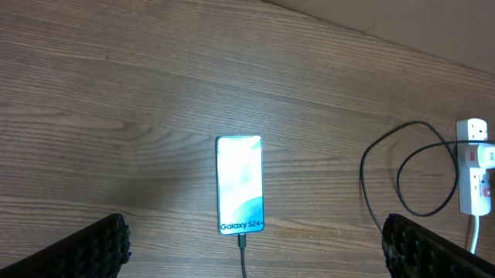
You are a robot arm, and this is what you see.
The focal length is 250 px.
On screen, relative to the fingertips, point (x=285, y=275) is lower.
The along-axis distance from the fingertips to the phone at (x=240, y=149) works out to 29.1 centimeters.
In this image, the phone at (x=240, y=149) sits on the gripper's left.
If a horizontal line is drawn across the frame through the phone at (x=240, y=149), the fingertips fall below it.
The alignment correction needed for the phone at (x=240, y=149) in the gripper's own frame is 1.3 centimeters left and 12.3 centimeters down.
